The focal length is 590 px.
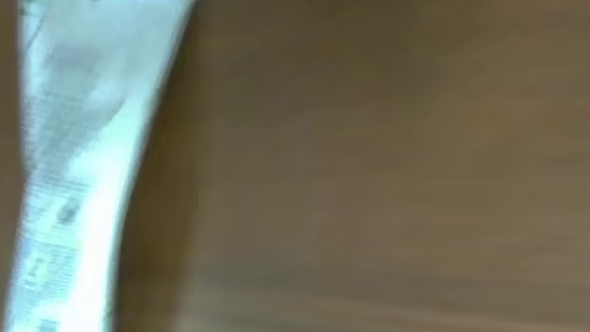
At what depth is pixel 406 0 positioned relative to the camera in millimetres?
209

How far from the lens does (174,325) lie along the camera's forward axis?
0.909 feet

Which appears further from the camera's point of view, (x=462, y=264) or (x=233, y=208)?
(x=233, y=208)

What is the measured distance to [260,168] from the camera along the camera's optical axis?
0.245 metres

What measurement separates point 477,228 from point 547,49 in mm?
63

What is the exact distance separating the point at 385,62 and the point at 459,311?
0.094 meters

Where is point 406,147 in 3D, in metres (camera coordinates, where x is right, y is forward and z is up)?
(0.041, 0.214, 0.007)

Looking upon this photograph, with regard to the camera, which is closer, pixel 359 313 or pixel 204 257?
pixel 359 313

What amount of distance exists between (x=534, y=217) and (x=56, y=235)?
0.199 m

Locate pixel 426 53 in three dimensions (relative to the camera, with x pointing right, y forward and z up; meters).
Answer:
(0.046, 0.207, 0.039)

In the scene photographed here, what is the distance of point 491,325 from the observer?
0.668 ft

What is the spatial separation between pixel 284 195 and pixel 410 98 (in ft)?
0.214

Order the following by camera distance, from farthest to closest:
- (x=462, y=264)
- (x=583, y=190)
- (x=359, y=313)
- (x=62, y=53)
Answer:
(x=62, y=53)
(x=359, y=313)
(x=462, y=264)
(x=583, y=190)

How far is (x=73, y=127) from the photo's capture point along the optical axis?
10.03 inches

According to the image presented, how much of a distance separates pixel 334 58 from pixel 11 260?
22.6 centimetres

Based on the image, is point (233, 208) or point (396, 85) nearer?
point (396, 85)

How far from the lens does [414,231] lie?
0.704ft

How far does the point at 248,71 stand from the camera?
24.3 cm

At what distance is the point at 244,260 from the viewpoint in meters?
0.253

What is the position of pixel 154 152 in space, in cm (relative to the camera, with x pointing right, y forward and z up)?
(-6.4, 27.2, 0.6)

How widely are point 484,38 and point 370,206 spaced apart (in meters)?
0.072

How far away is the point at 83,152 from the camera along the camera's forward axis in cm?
25.6

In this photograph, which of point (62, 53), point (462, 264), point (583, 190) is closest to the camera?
point (583, 190)
